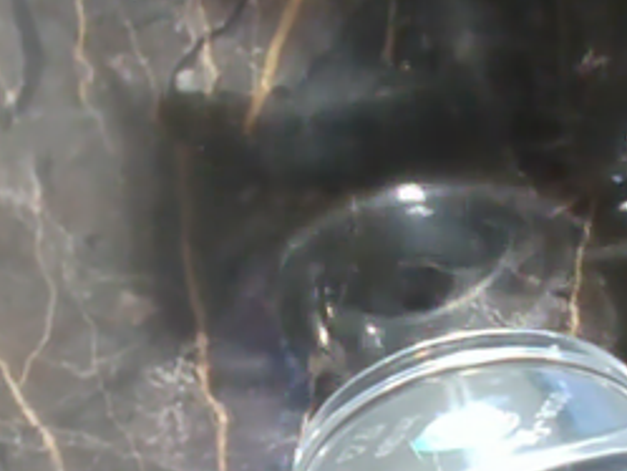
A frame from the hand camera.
(1) What's the distance from my viewpoint to the spot at 321,190 (millimetres)? Digits only.
Solution: 216
(2) What's the distance from my viewpoint to the spot at 225,64 (millimetres)? Digits only.
Solution: 196
(3) What's the distance from my viewpoint to the spot at 225,250 (millimetres)? Digits only.
Solution: 222
(4) What's the distance from my viewpoint to the spot at 313,49 (millimetres)? Digits only.
Solution: 197
(5) What's the distance from my viewpoint to the spot at 557,107 (millimetres)? Digits only.
Solution: 210
(6) What's the distance from my viewpoint to the spot at 157,323 (millimetres)? Digits only.
Solution: 232
(7) I want to know how far the spot at 217,71 is from the camera. Give it in millimetres. Digits only.
Solution: 197
